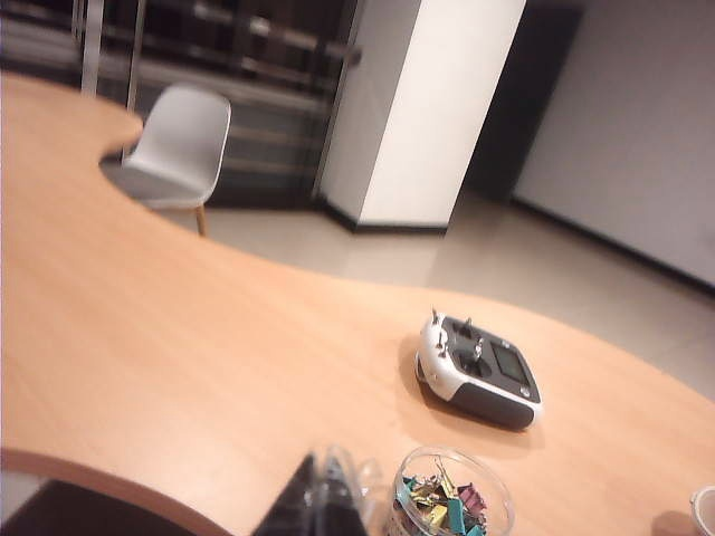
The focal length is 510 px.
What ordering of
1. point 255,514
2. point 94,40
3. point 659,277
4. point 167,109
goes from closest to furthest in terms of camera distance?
point 255,514 → point 167,109 → point 94,40 → point 659,277

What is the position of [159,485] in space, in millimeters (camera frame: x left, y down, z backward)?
(171, 178, -420)

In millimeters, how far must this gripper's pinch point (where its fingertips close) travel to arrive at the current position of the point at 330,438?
448

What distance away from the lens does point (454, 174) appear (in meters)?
3.919

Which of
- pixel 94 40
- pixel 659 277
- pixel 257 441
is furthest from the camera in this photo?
pixel 659 277

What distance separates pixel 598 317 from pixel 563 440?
2.902 metres

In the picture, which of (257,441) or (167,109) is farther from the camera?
(167,109)

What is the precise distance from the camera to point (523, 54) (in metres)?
5.571

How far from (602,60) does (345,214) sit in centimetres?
328.7

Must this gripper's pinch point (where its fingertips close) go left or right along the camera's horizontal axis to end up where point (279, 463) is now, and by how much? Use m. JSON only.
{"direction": "left", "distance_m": 0.072}

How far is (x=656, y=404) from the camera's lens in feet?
2.524

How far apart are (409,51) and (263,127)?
1065mm

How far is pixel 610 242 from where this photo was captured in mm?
5141

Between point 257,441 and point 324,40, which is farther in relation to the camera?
point 324,40

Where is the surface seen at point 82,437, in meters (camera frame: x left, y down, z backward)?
(0.247, 0.146, -0.442)

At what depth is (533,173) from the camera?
569.0cm

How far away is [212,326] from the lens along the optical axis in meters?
0.649

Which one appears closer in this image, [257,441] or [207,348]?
[257,441]

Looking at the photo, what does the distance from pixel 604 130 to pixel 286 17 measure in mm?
3460

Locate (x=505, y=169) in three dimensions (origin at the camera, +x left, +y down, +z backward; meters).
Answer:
(-1.604, -1.161, -5.878)

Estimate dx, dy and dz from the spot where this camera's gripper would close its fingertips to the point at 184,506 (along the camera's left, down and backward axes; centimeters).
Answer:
(13.7, 15.3, -31.5)

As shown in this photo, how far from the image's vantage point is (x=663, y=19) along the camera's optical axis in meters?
4.592

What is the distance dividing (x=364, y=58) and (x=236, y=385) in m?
3.224

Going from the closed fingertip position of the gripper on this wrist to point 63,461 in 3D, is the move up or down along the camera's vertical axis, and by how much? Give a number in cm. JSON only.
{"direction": "down", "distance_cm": 12.0}

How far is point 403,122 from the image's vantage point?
338.3 cm

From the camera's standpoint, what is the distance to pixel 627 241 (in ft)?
16.572

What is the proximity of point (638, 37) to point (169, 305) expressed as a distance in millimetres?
5435
